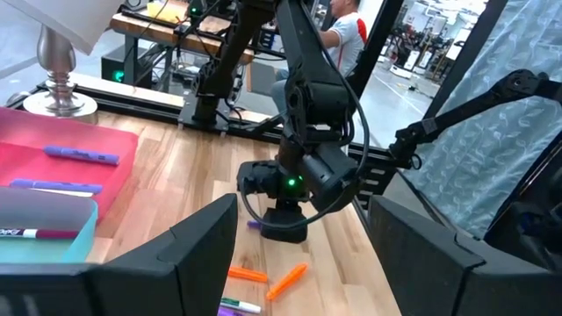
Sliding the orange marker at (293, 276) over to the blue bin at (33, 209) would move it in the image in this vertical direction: up.
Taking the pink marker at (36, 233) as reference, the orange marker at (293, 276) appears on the right side in the photo.
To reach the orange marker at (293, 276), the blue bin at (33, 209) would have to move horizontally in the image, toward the right.
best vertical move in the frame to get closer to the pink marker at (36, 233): down
